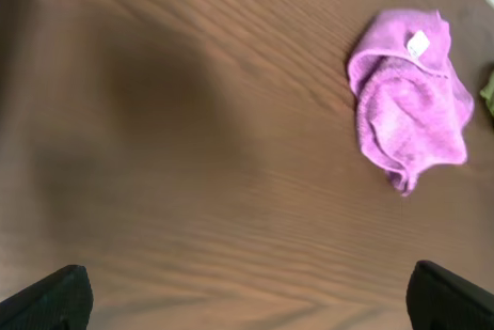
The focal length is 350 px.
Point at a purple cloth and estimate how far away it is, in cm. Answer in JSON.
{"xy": [414, 109], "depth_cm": 36.1}
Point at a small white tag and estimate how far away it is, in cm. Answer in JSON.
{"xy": [418, 43], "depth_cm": 36.5}
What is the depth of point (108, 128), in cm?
22.4
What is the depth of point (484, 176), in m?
0.505
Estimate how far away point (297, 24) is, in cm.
33.5
